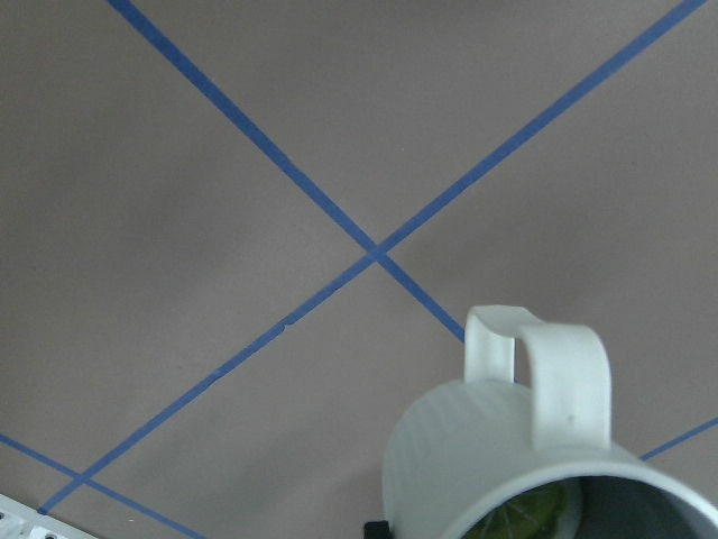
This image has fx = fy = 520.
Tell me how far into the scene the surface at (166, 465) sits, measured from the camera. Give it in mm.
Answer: 523 mm
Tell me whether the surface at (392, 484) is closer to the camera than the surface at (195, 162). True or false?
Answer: true
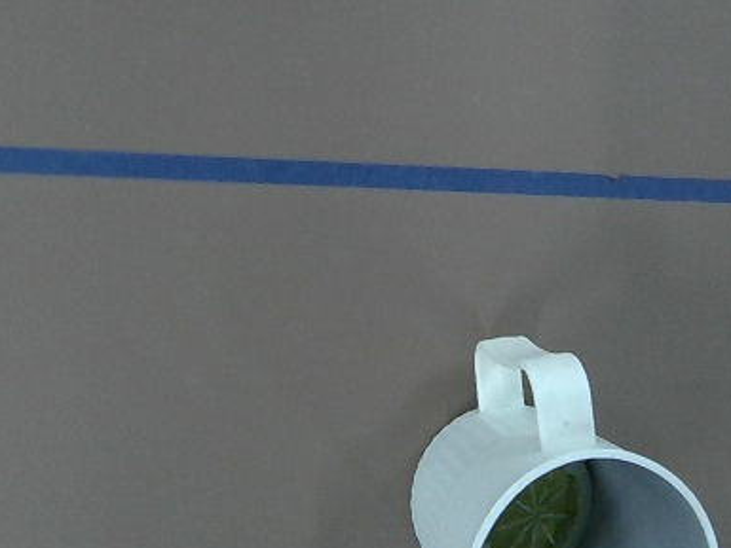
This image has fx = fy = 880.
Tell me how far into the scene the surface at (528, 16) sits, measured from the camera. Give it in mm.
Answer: 341 mm
